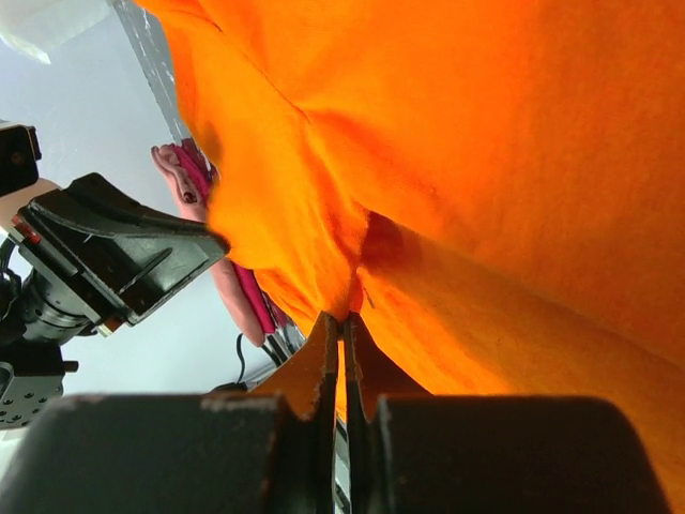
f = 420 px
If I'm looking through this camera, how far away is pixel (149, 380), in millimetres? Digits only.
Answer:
875
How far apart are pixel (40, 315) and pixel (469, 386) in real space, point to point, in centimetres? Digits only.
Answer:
31.7
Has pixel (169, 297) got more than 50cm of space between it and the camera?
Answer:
no
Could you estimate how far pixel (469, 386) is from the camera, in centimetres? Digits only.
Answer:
13.9
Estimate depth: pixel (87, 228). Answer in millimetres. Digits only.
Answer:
256
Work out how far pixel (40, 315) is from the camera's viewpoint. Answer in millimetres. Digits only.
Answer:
307
